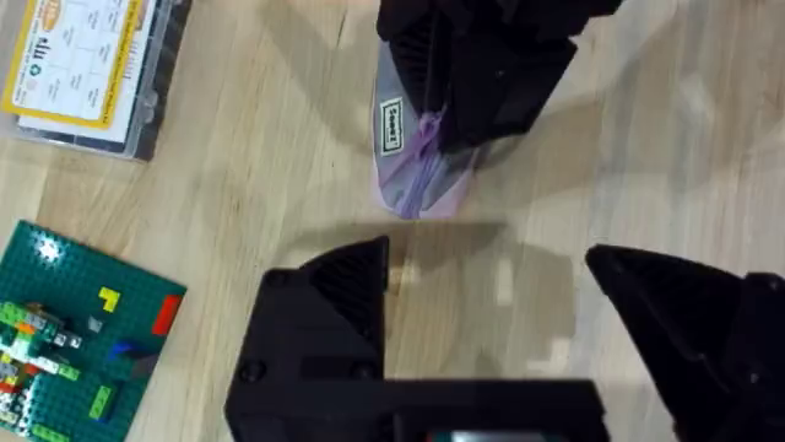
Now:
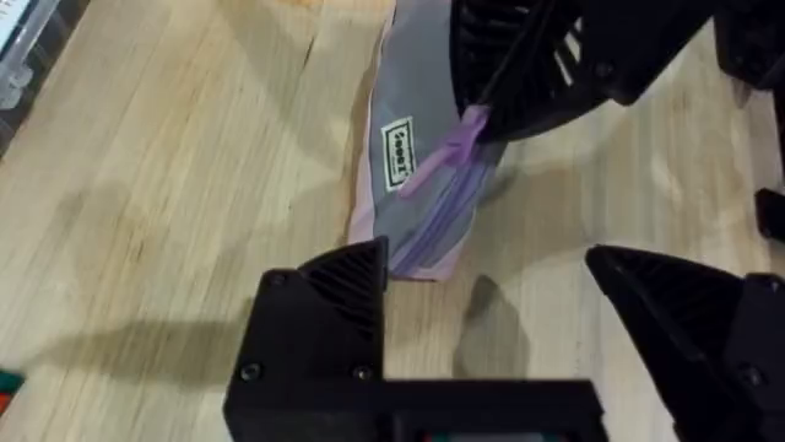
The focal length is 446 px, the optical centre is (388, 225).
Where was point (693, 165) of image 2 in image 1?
[755, 71]
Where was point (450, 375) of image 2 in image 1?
[460, 287]
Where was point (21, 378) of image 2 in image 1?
[185, 289]
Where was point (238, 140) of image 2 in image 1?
[292, 117]
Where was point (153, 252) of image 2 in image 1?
[246, 206]
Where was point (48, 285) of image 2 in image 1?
[190, 232]
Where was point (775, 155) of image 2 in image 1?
out of view
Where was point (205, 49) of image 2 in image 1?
[263, 46]
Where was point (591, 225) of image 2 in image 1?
[611, 151]
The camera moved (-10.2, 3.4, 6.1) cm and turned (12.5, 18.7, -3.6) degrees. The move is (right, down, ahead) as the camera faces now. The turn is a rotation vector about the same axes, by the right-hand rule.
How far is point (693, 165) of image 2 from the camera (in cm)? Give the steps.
Match in image 1: (755, 71)
Lens distortion: small
Without the rotation = (755, 71) rotated by (-12.5, -18.7, 3.6) degrees = (552, 206)
Disparity in x = 552 - 693 = -141 px
Pixels from centre = 552 - 388 = 164 px
Depth = (focal length * move right - pixels from centre * move ahead) / disparity = (446 * (-10.2) - 164 * 6.1) / (-141) = (-4549.2 - 1000.4) / (-141) = -5549.6 / (-141) = 39.4 cm
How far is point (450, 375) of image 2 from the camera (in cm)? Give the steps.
Match in image 1: (460, 287)
Lens distortion: small
Without the rotation = (460, 287) rotated by (-12.5, -18.7, 3.6) degrees = (305, 392)
Disparity in x = 305 - 450 = -145 px
Pixels from centre = 305 - 388 = -83 px
Depth = (focal length * move right - pixels from centre * move ahead) / disparity = (446 * (-10.2) - (-83) * 6.1) / (-145) = (-4549.2 - (-506.3)) / (-145) = -4042.9 / (-145) = 27.9 cm
